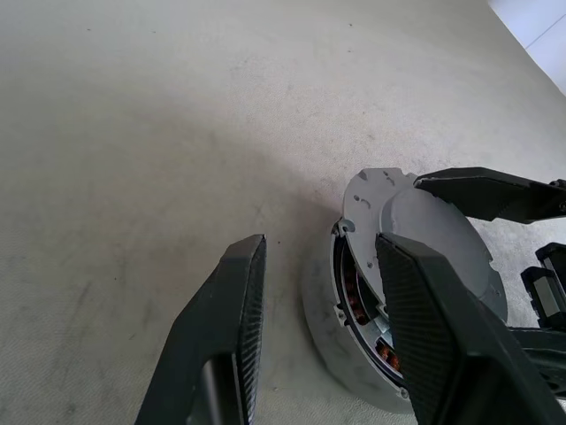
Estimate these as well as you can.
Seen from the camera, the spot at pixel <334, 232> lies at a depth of 14 centimeters.
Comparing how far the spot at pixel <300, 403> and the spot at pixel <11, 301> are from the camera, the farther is the spot at pixel <300, 403>.
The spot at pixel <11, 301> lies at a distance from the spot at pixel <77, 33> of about 14 centimeters.
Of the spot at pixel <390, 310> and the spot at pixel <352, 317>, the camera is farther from the spot at pixel <352, 317>.
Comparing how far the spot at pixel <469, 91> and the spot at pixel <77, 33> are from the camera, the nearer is the spot at pixel <77, 33>.
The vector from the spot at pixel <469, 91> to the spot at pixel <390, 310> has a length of 36 centimeters.
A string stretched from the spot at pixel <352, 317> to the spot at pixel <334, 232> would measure 4 centimeters.
